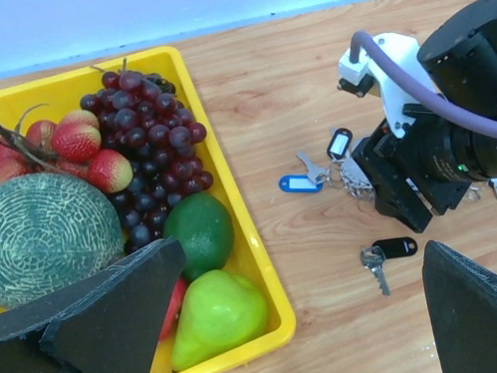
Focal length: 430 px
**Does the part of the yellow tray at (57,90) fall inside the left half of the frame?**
Yes

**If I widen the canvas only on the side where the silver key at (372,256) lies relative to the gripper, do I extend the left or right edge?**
Right

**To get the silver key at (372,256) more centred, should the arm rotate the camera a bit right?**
Yes

